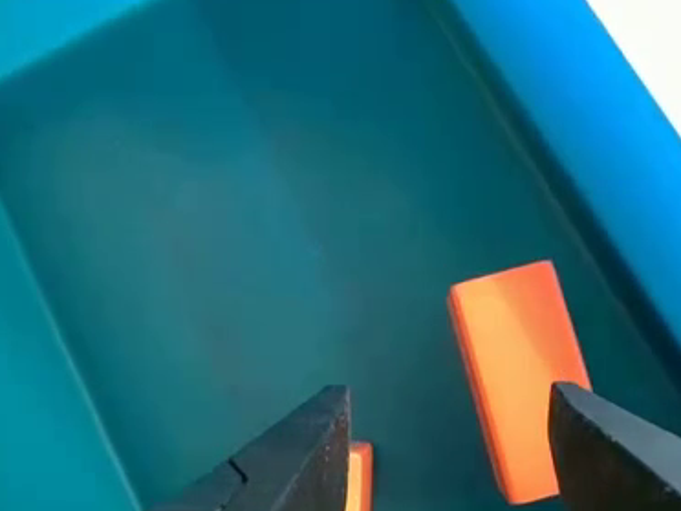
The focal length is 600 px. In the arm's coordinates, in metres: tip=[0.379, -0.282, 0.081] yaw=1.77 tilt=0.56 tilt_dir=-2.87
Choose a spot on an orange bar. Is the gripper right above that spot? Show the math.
Orange bar: at (513, 372)
Spot straight below the gripper: (442, 416)
Gap right in the picture ≈ 0.018 m
Gap up in the picture ≈ 0.011 m
Picture right, in the arm's axes = (cos(yaw), sin(yaw)) = (cos(1.77), sin(1.77)) = (-0.198, 0.980)
Picture up, in the arm's axes = (-sin(yaw), cos(yaw)) = (-0.980, -0.198)
Move = gap right · picture right + gap up · picture up = 0.018 · (-0.198, 0.980) + 0.011 · (-0.980, -0.198) = (-0.014, 0.015) m
Target = tip + move = (0.379, -0.282) + (-0.014, 0.015) = (0.365, -0.267) m
Distance to move = √((-0.014)² + 0.015²) = 0.021 m
Lined up (within 0.02 m)? 0.021 ≥ 0.02, so no
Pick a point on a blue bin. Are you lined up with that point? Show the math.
Blue bin: at (132, 251)
Spot straight below the gripper: (442, 416)
Gap right in the picture ≈ -0.105 m
Gap up in the picture ≈ 0.056 m
Picture right, in the arm's axes = (cos(yaw), sin(yaw)) = (cos(1.77), sin(1.77)) = (-0.198, 0.980)
Picture up, in the arm's axes = (-sin(yaw), cos(yaw)) = (-0.980, -0.198)
Move = gap right · picture right + gap up · picture up = -0.105 · (-0.198, 0.980) + 0.056 · (-0.980, -0.198) = (-0.034, -0.114) m
Target = tip + move = (0.379, -0.282) + (-0.034, -0.114) = (0.345, -0.396) m
Distance to move = √((-0.034)² + (-0.114)²) = 0.119 m
Lined up (within 0.02 m)? 0.119 ≥ 0.02, so no
